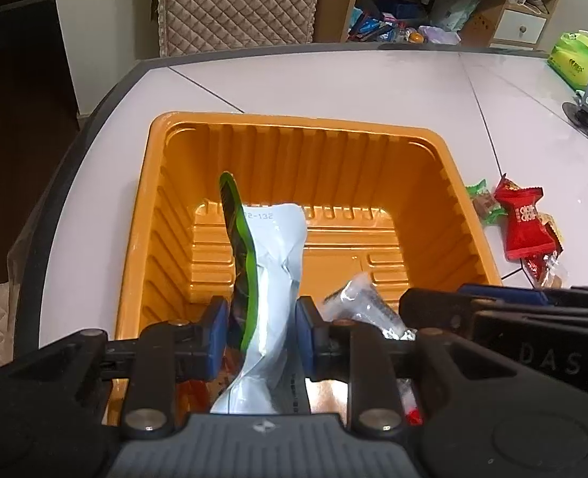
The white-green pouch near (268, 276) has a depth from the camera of 15.4 centimetres.
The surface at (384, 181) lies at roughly 30.6 centimetres from the camera.
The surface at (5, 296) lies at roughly 52.6 centimetres from the camera.
